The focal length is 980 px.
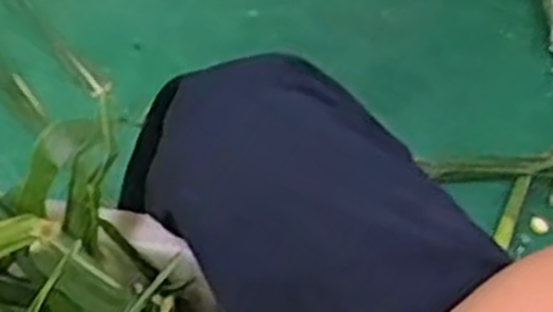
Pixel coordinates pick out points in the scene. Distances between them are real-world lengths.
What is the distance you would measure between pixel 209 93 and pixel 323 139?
6.4 centimetres

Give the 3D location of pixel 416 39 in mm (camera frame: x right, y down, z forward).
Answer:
(175, -146, 1221)

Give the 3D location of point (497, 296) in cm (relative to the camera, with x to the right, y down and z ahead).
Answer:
(9.0, 5.8, 39.4)

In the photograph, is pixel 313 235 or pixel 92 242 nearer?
pixel 313 235

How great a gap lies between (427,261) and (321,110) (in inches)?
3.97

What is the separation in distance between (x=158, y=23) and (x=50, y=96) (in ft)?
0.507

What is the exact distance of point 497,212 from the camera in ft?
3.369

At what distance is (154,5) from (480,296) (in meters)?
0.857

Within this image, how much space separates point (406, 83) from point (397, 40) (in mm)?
56

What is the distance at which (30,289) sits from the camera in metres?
0.618

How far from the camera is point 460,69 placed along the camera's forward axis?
1200 mm

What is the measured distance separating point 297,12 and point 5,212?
2.315 ft

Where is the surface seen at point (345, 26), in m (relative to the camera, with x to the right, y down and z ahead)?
(0.088, -0.163, 1.230)

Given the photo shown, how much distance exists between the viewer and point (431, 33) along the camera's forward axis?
4.005ft

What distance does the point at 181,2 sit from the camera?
119.2 cm

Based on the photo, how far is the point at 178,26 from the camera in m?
1.170

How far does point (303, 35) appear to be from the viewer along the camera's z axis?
1.219 m

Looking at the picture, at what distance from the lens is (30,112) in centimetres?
110.0

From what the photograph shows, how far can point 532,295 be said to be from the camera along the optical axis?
1.272 ft
